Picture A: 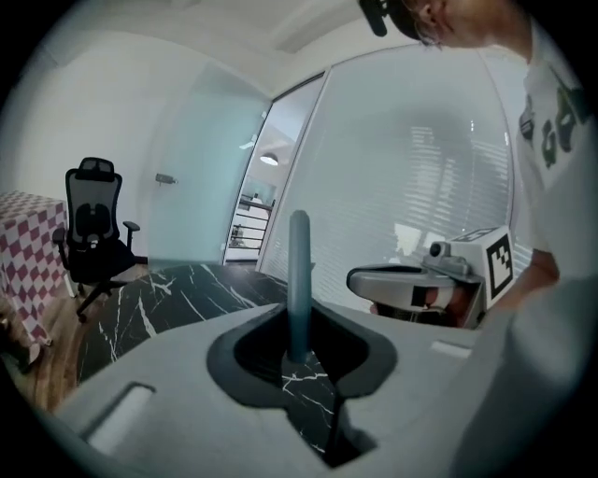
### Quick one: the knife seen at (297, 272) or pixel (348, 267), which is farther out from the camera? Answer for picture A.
pixel (348, 267)

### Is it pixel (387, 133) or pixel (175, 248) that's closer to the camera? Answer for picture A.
pixel (387, 133)

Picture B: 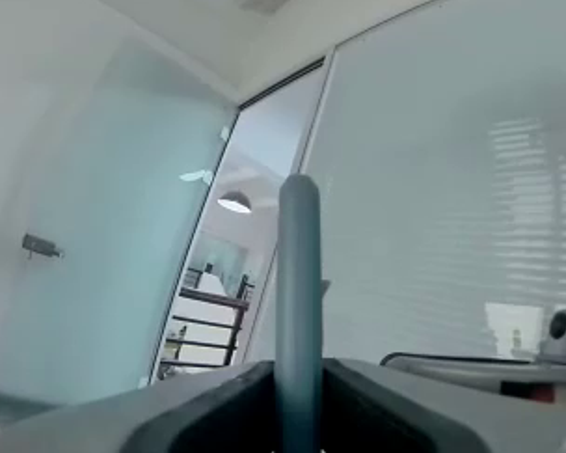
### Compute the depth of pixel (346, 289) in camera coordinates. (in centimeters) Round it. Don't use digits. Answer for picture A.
fifty-eight centimetres

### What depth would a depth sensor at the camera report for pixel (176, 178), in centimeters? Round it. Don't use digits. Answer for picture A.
one hundred eleven centimetres

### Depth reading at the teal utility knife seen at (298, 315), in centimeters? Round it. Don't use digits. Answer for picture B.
ten centimetres

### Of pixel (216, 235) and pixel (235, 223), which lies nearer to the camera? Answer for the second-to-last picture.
pixel (216, 235)

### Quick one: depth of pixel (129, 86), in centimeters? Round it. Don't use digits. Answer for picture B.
one hundred fifty-four centimetres

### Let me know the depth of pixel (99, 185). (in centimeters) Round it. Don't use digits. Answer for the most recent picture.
one hundred forty-six centimetres

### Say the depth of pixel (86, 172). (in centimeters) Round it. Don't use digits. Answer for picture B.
one hundred forty-two centimetres

